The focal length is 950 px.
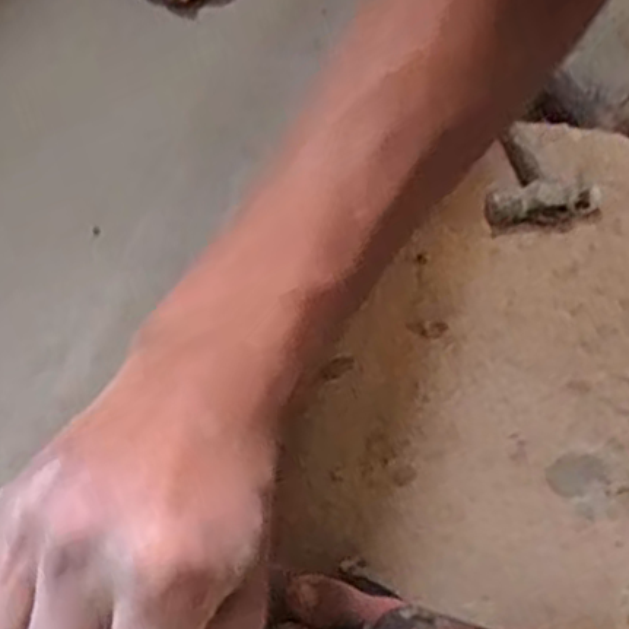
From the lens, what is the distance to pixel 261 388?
0.312 meters

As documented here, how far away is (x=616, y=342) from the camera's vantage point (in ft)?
2.566

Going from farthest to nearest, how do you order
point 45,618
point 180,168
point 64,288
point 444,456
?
point 444,456 > point 180,168 > point 64,288 > point 45,618

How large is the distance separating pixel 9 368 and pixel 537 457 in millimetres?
425

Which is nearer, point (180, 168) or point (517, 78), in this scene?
point (517, 78)

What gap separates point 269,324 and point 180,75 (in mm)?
294

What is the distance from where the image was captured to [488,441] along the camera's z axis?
719mm

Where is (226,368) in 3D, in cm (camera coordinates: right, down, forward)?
(-2.9, 1.8, 31.3)

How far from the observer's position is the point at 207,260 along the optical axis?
1.131 feet

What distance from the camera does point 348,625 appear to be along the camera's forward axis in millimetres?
577

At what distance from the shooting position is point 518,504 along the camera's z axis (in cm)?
68.5

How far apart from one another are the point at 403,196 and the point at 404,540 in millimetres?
359

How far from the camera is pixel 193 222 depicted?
0.484 metres

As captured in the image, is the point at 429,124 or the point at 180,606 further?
the point at 429,124

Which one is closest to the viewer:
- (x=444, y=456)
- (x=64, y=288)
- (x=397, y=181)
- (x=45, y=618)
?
(x=45, y=618)

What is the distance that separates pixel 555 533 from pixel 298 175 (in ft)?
1.357

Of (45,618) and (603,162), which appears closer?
(45,618)

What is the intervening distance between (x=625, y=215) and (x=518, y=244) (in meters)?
0.104

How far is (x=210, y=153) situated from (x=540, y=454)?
351 millimetres

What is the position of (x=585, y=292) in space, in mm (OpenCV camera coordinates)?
(222, -17, 812)

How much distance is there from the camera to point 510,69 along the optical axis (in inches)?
15.25

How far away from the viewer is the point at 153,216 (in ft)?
1.604

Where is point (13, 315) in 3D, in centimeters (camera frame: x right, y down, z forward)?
(-14.3, 0.1, 44.5)
